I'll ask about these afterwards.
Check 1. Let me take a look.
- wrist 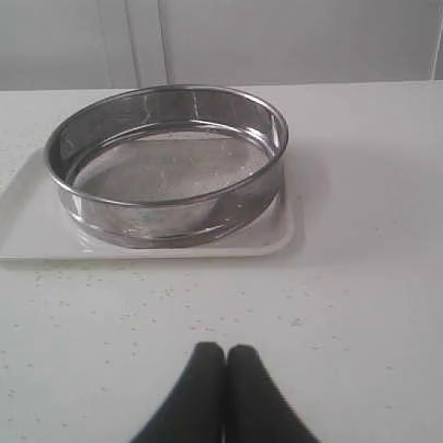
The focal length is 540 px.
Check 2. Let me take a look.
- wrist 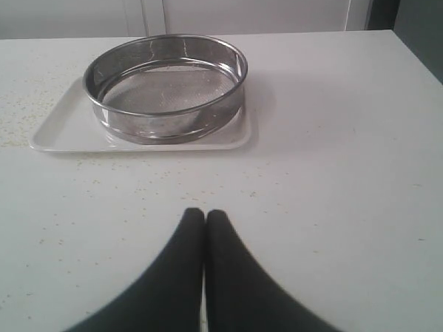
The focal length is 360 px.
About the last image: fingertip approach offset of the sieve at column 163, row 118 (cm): 26
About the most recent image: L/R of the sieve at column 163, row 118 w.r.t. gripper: left
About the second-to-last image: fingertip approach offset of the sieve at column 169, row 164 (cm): 42
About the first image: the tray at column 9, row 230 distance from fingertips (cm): 38
